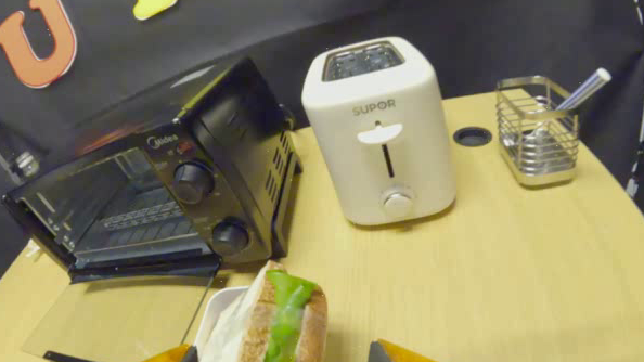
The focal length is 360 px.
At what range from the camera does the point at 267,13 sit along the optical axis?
581 millimetres

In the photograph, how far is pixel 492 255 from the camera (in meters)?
0.29

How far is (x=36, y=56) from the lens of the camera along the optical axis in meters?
0.60

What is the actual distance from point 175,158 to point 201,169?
2.3 centimetres

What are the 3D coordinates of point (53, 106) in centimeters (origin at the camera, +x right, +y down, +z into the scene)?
(-68.2, -24.6, 68.9)

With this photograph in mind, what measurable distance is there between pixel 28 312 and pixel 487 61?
3.270 feet

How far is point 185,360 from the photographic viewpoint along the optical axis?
0.11 metres

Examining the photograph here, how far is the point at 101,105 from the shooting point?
27.33 inches

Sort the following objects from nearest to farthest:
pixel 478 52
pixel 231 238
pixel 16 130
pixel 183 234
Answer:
pixel 231 238
pixel 183 234
pixel 478 52
pixel 16 130

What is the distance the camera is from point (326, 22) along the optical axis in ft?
1.89

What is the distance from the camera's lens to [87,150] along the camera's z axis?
269 millimetres

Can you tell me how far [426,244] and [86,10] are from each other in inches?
33.83

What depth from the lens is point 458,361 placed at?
209 millimetres

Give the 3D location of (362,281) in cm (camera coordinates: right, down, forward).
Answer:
(4.0, 10.3, 30.7)

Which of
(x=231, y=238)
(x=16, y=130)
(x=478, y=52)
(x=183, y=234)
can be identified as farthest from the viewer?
(x=16, y=130)

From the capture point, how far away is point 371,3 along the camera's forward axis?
54.7 centimetres

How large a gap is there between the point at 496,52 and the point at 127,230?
2.326 feet

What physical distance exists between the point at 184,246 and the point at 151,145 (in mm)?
156

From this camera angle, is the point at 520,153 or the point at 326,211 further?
the point at 326,211

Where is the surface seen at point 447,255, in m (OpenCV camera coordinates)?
(0.119, 0.075, 0.305)

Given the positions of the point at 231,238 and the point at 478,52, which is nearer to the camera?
the point at 231,238

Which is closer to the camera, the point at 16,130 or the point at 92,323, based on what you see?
the point at 92,323

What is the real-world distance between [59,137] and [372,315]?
3.018 feet
